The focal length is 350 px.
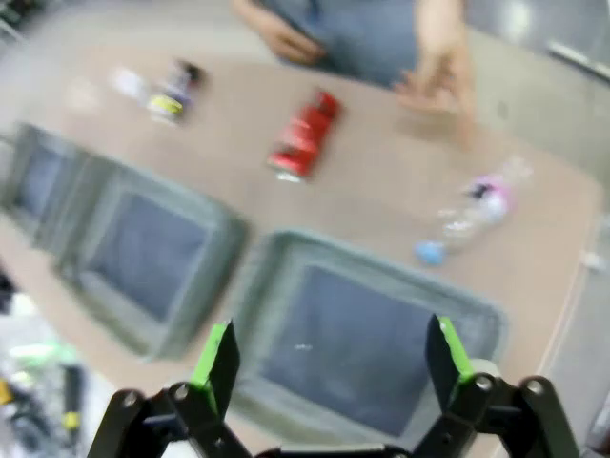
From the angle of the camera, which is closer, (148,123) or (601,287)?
(148,123)

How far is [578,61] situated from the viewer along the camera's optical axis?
3.917 feet

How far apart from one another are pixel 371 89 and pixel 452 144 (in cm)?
14.7

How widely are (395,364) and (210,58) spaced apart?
1.957 ft

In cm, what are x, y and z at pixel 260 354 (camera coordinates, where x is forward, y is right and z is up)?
(43.1, -5.4, -14.8)

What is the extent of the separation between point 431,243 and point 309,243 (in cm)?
14.8

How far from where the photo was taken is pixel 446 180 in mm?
429

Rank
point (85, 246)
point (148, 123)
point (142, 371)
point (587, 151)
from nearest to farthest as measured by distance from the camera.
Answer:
1. point (142, 371)
2. point (85, 246)
3. point (148, 123)
4. point (587, 151)

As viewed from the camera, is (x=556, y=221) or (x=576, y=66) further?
(x=576, y=66)

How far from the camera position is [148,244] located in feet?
1.68

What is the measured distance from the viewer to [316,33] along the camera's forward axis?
548mm

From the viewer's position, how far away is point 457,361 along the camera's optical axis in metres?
0.10

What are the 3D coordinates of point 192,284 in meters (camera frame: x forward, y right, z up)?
(0.394, -0.130, -0.054)

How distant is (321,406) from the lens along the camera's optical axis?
401 millimetres

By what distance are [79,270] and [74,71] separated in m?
0.59

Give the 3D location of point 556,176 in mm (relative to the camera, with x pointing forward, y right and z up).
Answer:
(390, 351, 85)

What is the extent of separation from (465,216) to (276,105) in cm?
32.3

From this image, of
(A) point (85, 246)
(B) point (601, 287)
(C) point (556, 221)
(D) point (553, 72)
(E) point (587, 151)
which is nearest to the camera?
(C) point (556, 221)

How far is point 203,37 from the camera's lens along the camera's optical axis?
1.80 meters

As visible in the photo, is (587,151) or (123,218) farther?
(587,151)

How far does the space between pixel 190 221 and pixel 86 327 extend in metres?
0.28

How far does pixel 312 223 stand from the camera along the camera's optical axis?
461 mm

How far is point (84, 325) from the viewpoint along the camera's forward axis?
0.52m
